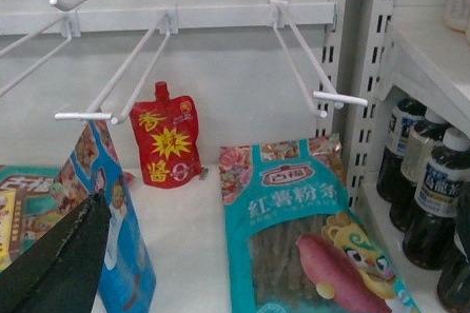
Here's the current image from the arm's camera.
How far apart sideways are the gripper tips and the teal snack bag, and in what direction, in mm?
From here, 78 millimetres to the right.
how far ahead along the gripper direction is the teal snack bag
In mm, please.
Something like 245 millimetres.
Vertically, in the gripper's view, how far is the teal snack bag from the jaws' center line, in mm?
Moving 313 millimetres down aligns it.
